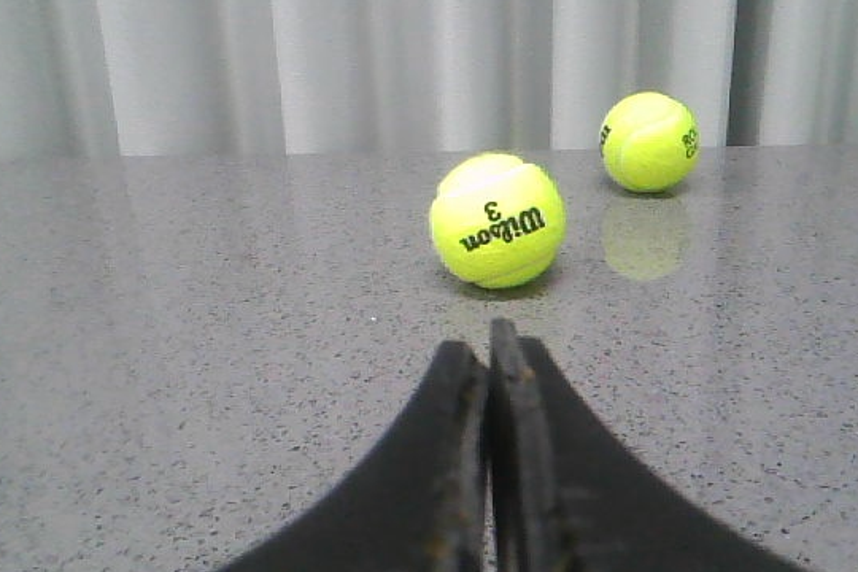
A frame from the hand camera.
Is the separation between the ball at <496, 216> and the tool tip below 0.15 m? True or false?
False.
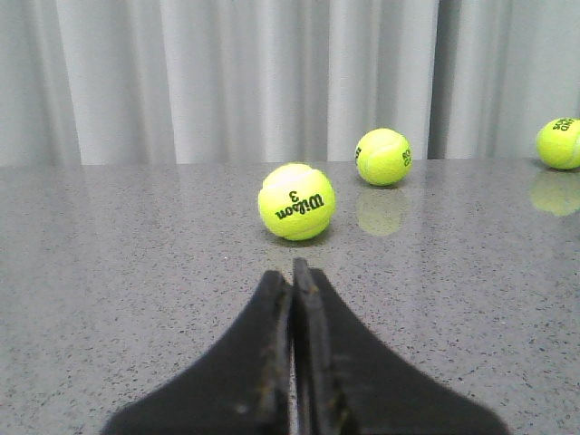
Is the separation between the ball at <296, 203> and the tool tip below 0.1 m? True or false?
False.
